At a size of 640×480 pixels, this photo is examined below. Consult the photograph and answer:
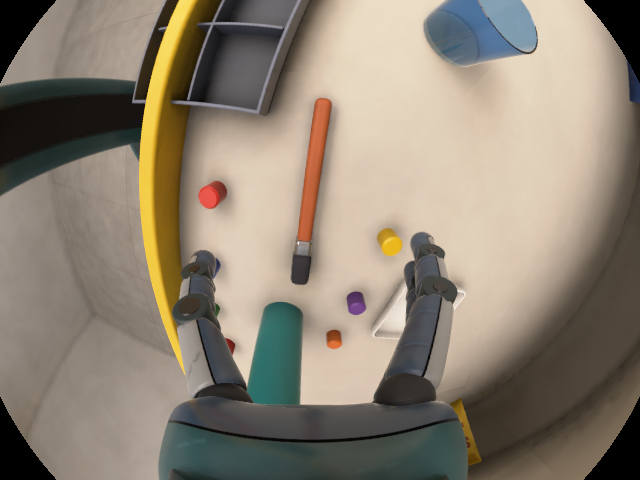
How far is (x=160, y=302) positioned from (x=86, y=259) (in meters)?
2.239

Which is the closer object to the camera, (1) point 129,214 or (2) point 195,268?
(2) point 195,268

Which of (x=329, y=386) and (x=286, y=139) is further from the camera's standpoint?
(x=329, y=386)

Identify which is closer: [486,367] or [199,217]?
[199,217]

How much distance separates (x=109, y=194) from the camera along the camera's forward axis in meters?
0.910

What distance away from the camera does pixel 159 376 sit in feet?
4.918

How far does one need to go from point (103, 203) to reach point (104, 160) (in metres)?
0.317

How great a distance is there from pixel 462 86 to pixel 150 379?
111.02 inches

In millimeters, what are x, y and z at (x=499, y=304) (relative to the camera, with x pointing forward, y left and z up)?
(298, -344, -124)

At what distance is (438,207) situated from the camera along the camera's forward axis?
20.4 centimetres

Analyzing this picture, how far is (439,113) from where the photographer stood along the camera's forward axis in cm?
15.7

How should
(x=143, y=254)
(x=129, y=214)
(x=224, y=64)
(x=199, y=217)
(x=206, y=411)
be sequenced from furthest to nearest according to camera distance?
(x=143, y=254), (x=129, y=214), (x=199, y=217), (x=224, y=64), (x=206, y=411)

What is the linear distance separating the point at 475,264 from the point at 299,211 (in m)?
0.248

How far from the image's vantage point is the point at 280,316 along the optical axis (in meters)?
0.241

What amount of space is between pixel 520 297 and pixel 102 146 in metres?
1.113

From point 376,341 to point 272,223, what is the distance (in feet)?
0.823

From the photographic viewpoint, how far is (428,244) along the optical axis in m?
0.098

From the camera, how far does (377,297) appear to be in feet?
0.863

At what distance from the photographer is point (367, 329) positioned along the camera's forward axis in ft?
0.971

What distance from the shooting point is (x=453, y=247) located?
0.753 feet

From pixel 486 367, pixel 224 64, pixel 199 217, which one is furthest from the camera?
pixel 486 367

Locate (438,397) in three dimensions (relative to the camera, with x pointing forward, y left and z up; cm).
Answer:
(54.9, -43.1, -57.3)

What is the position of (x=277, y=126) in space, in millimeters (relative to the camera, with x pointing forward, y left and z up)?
(165, 37, 98)
